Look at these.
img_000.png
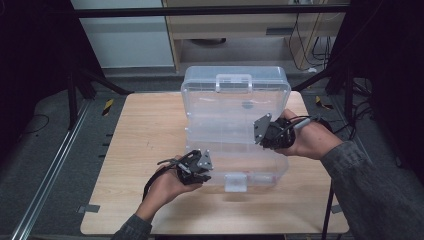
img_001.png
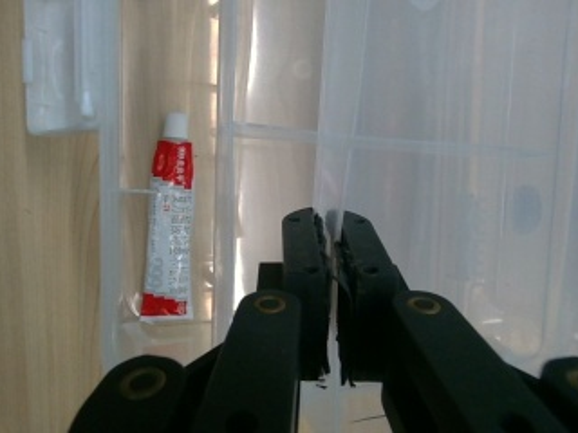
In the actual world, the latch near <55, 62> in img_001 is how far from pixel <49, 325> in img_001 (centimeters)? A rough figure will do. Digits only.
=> 15
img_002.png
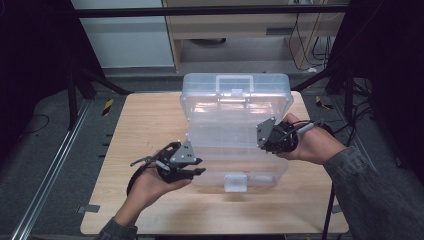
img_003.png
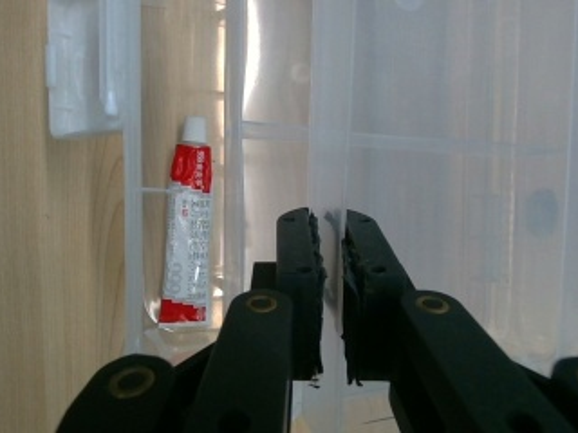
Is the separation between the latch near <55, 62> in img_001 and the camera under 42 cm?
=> Yes.
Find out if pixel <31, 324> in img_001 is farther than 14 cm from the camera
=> Yes.
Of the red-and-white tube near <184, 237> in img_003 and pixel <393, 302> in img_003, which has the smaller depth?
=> pixel <393, 302> in img_003
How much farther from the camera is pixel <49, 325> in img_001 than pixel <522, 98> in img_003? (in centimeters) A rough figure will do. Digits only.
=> 5
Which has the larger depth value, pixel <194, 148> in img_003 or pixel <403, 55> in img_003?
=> pixel <194, 148> in img_003
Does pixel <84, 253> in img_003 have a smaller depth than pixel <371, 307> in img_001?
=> No.
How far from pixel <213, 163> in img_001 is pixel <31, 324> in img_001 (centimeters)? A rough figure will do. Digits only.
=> 15
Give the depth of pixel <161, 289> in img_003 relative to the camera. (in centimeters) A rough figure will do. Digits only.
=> 25
